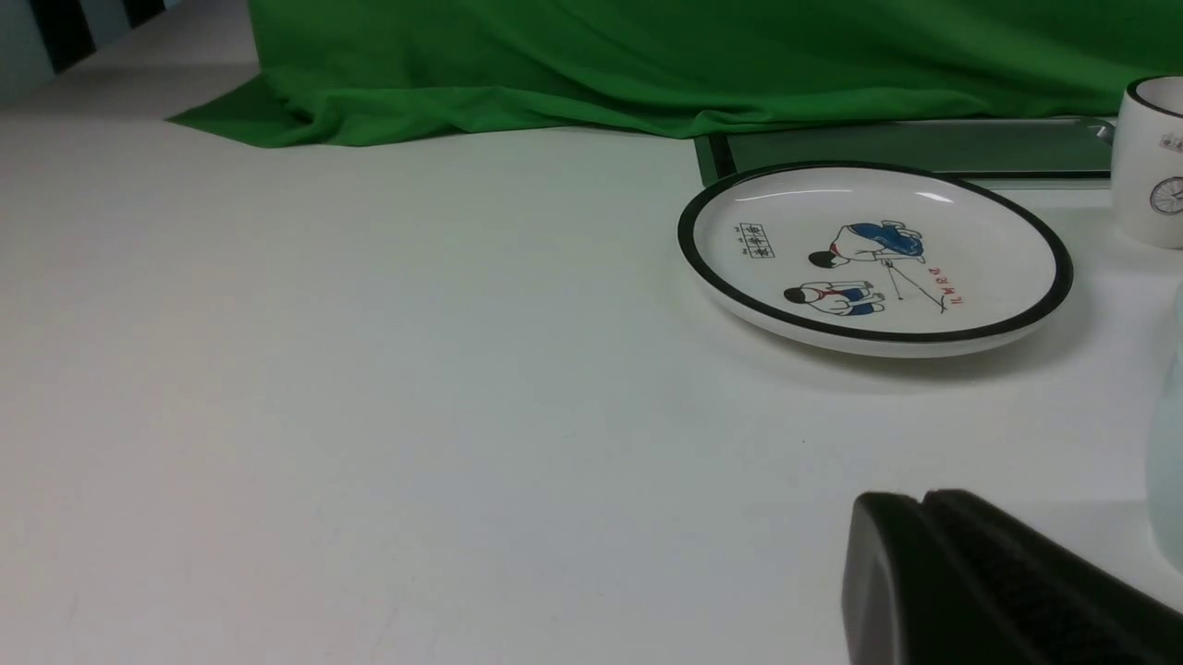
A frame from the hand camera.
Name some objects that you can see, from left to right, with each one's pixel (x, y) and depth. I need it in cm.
green cloth: [345, 72], 60.5 cm
white plate: [859, 258], 43.7 cm

